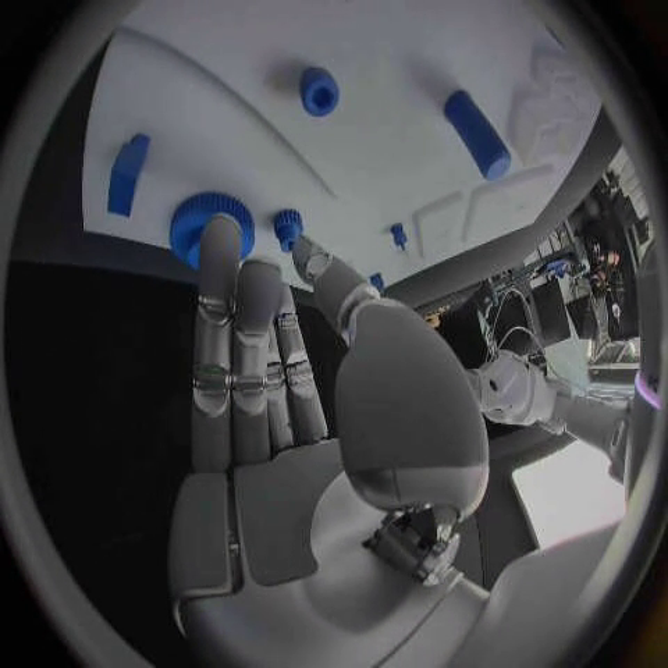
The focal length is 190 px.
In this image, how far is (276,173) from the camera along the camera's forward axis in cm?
9.9

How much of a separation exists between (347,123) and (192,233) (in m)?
0.110

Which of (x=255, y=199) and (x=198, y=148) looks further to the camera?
(x=255, y=199)

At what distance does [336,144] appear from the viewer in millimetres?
85

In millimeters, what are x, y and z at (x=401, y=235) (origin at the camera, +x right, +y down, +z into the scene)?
(72, -78, 170)

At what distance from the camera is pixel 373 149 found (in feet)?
0.295

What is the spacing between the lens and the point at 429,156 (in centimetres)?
9.5

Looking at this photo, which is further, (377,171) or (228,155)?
(377,171)

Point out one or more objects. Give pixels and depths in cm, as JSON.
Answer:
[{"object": "smaller blue gear", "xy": [288, 224], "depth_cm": 12.5}, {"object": "blue toothed wheel", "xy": [189, 227], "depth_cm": 9.7}]

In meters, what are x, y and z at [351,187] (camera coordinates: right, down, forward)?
(0.016, -0.084, 0.119)

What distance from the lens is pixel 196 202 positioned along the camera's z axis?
0.090 meters

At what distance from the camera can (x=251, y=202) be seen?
11.3cm

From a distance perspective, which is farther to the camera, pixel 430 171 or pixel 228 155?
pixel 430 171

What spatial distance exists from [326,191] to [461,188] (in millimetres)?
123

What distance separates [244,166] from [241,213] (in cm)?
2.7

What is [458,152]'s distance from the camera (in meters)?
0.089

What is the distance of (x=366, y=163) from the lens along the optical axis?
100 mm
